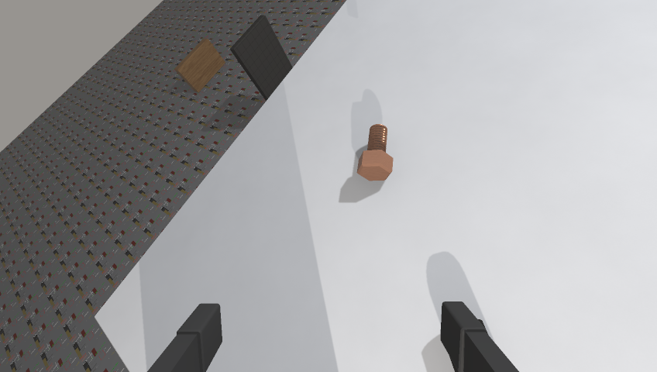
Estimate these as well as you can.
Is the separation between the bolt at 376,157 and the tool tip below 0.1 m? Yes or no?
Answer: No
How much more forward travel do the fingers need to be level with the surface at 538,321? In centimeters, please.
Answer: Approximately 7.9 cm
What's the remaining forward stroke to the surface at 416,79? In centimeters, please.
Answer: Approximately 26.0 cm
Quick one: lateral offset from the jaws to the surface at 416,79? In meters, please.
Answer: 0.106 m right
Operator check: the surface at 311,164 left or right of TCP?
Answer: Left
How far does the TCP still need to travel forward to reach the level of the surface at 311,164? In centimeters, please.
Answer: Approximately 23.5 cm
